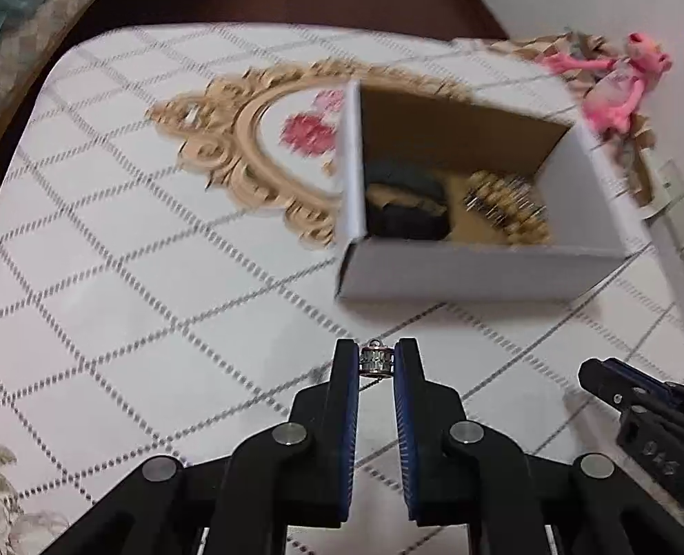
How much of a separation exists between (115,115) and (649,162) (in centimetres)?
91.1

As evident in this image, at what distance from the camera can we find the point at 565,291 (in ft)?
0.86

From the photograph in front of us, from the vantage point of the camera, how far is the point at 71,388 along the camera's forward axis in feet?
0.67

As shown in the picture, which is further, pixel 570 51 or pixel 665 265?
pixel 570 51

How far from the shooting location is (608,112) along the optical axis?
635mm

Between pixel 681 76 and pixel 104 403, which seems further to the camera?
pixel 681 76

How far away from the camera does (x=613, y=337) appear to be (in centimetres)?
27.3

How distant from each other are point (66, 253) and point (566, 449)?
0.35 meters

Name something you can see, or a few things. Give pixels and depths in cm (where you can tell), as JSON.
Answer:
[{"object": "small silver ring", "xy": [377, 362]}, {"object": "table", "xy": [129, 324], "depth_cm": 22.8}, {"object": "open white cardboard box", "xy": [474, 266], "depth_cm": 22.1}]

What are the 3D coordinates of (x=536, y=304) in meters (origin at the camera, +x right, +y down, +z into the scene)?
(0.136, 0.021, 0.276)

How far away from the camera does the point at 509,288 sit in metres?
0.25

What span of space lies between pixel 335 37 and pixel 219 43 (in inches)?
4.73

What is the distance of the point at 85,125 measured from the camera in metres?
0.29

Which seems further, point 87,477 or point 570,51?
point 570,51

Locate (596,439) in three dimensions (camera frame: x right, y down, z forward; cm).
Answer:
(16.8, 11.4, 23.4)

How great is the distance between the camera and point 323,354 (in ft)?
0.79

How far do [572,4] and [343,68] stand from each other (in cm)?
93.9

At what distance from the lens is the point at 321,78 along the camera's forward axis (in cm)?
35.1
